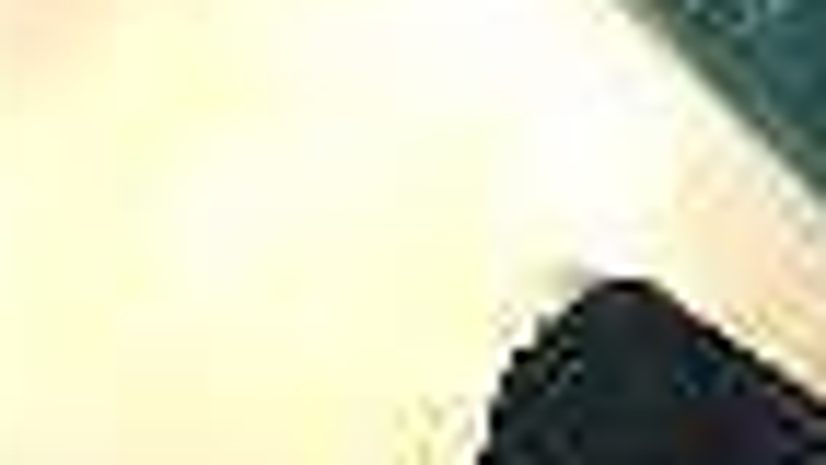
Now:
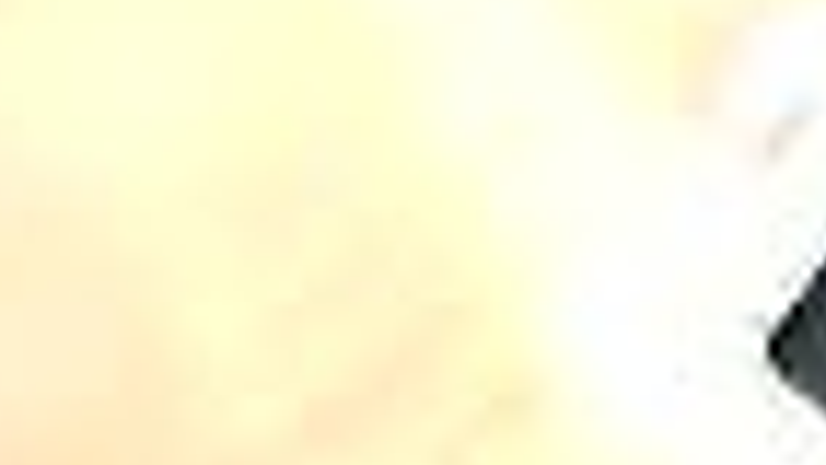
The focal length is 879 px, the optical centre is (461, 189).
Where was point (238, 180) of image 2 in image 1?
[369, 452]
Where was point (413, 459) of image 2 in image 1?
out of view
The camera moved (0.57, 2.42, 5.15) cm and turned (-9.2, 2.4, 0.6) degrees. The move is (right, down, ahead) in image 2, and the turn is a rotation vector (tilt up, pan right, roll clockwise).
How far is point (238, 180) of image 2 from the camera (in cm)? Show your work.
In image 1: (369, 452)
Lens distortion: small
Without the rotation = (369, 452) rotated by (9.2, -2.4, -0.6) degrees = (337, 306)
Parallax in y = 306 - 180 = 126 px
Pixels from centre = 306 - 189 = 117 px
Depth = (focal length · move down - pixels from centre · move ahead) / parallax = (879 · 2.42 - 117 · 5.15) / 126 = (2127.18 - 602.55) / 126 = 1524.63 / 126 = 12.1 cm
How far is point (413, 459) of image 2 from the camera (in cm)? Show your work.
In image 1: out of view, so can't triangulate
Estimated depth ≈ 10.7 cm
